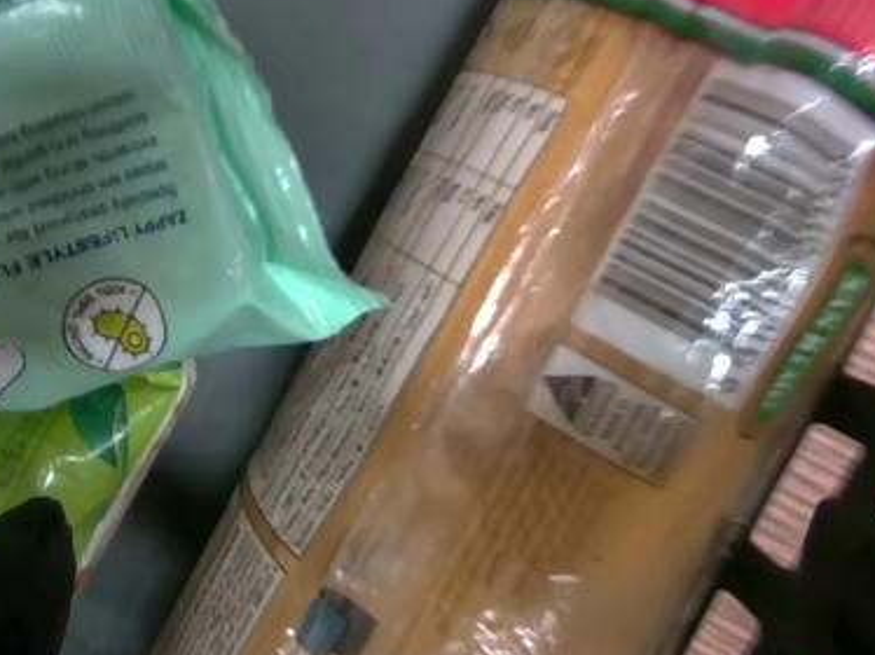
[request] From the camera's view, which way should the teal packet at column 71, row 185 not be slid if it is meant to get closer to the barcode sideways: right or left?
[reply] Left
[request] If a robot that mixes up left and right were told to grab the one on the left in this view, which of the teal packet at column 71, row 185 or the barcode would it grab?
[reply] The barcode
